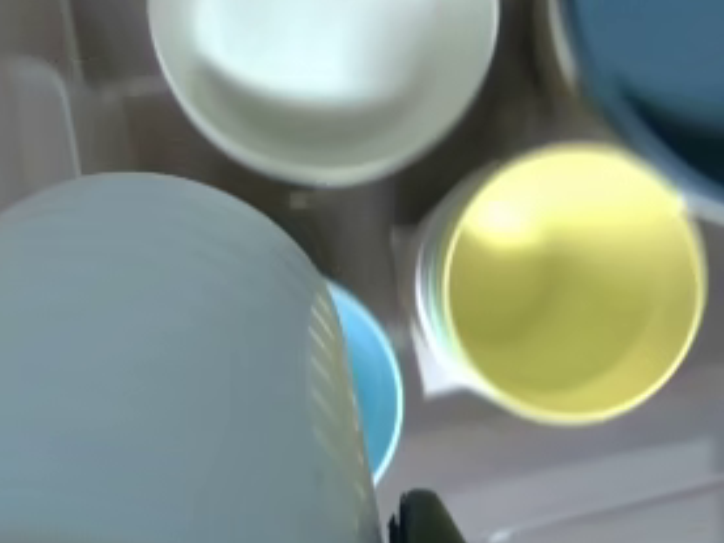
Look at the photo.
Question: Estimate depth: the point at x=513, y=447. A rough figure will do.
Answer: 0.37 metres

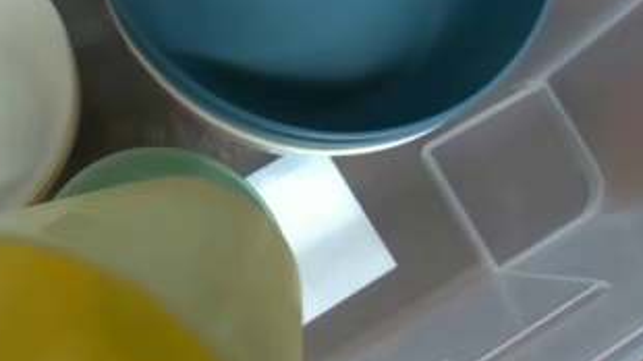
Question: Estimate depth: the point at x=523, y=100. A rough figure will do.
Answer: 0.35 metres

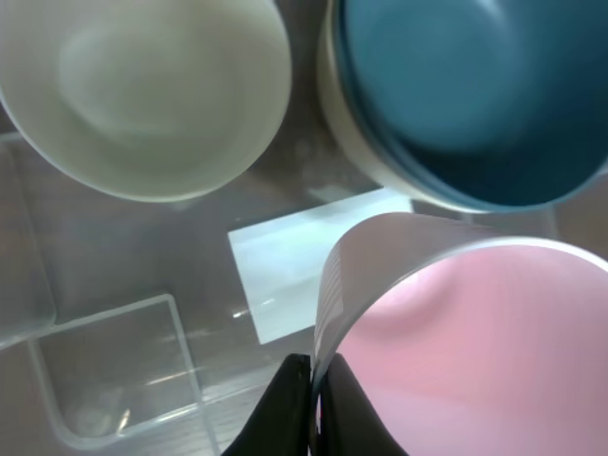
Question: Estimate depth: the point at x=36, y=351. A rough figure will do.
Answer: 0.22 metres

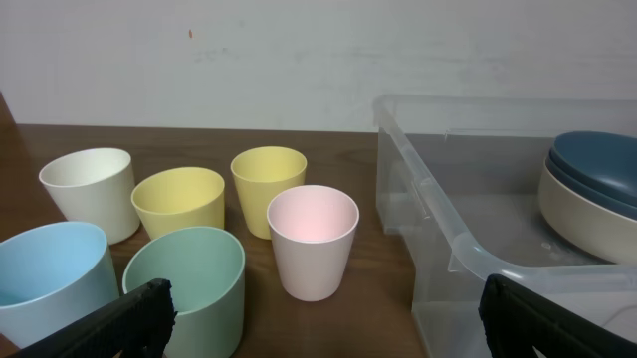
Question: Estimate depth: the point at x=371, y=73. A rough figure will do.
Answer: 0.54 metres

